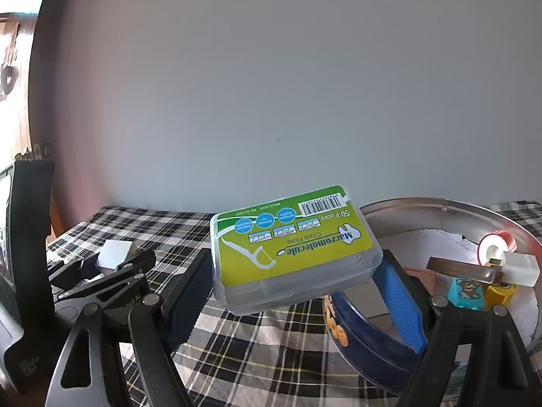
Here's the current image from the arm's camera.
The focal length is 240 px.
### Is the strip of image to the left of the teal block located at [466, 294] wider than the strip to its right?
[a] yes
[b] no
a

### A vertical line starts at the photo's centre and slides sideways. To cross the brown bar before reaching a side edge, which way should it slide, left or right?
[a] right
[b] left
a

